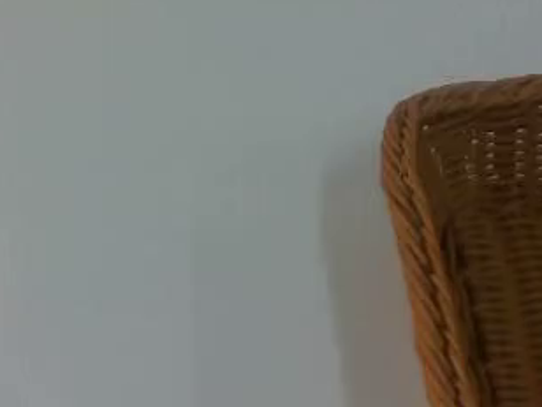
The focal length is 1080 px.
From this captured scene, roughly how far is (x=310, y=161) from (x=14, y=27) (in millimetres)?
185

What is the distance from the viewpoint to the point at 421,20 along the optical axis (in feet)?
1.948

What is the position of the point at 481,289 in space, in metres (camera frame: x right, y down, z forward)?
(0.090, 0.037, 0.466)

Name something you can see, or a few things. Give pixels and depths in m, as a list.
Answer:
- basket [426, 291]: 0.402 m

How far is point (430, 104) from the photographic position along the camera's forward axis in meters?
0.464

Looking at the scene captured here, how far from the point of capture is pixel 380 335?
46.2 cm

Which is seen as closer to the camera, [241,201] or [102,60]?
[241,201]

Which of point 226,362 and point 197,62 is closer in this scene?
point 226,362

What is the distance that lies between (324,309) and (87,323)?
10.3cm

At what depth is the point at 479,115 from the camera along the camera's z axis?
0.470 meters

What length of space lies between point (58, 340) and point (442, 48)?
0.855ft

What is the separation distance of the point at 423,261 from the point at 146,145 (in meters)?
0.176

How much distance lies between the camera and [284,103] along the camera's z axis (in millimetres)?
551

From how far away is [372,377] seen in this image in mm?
448

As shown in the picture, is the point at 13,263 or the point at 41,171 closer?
the point at 13,263

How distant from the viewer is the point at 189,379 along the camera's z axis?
445mm

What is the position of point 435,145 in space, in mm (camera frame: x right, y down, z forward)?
(71, -25, 470)

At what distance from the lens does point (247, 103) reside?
1.805 ft
